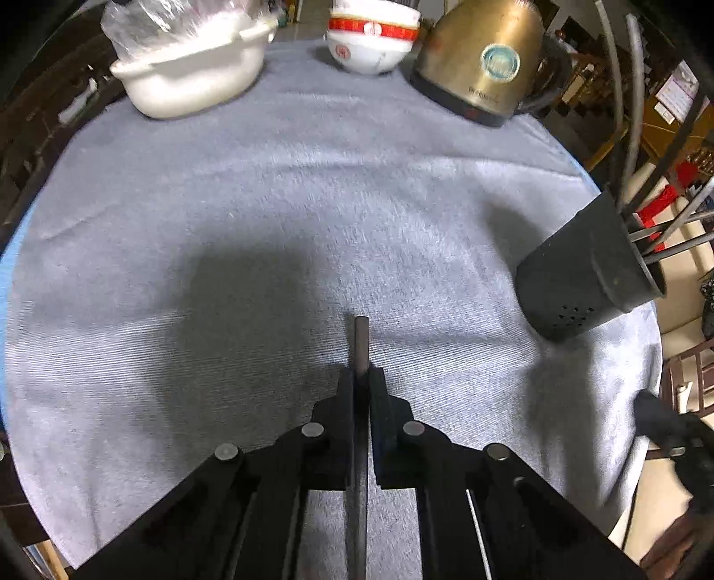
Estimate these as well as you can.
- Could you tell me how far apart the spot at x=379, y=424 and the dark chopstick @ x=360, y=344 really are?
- 5.7cm
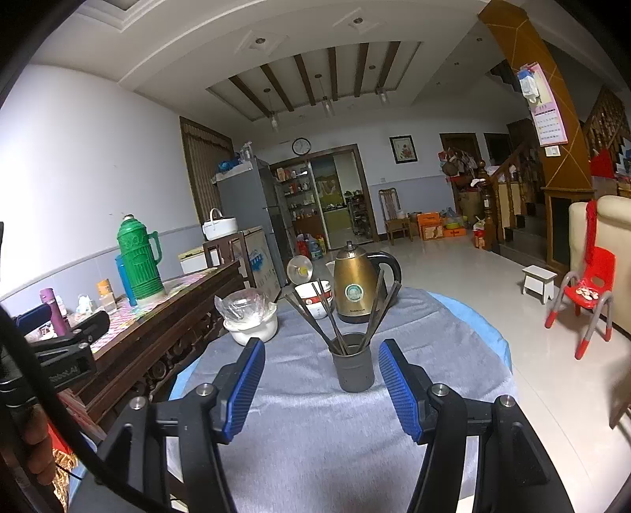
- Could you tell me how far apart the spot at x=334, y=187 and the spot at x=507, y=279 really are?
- 388.1cm
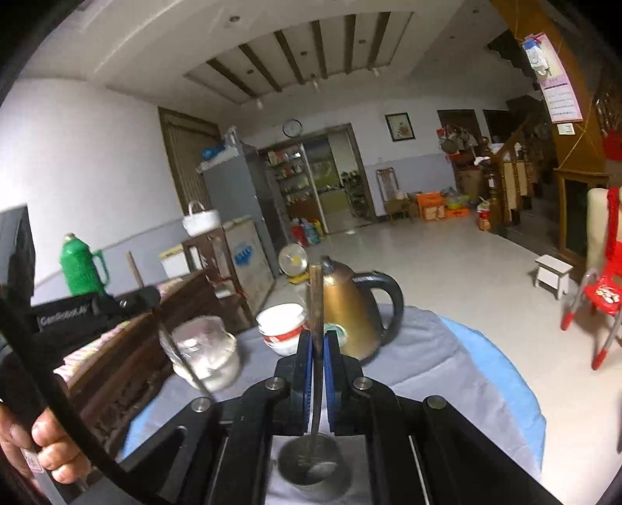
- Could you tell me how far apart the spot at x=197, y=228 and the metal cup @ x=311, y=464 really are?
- 188.0cm
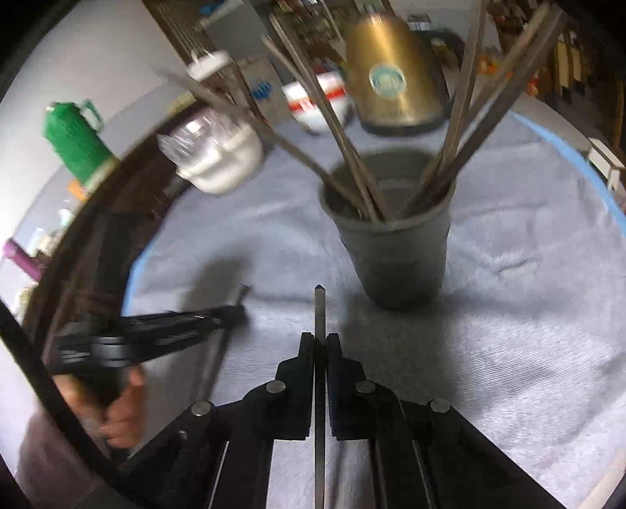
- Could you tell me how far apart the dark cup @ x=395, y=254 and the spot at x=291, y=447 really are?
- 15.3cm
